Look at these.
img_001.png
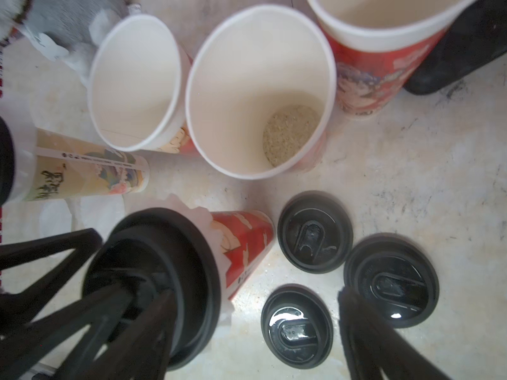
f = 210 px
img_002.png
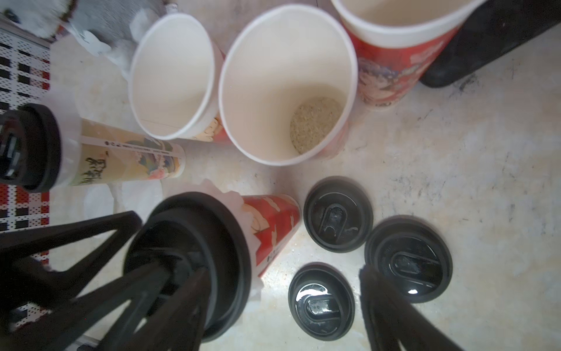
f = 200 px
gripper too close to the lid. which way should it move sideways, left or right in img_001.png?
Left.
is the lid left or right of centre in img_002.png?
Right.
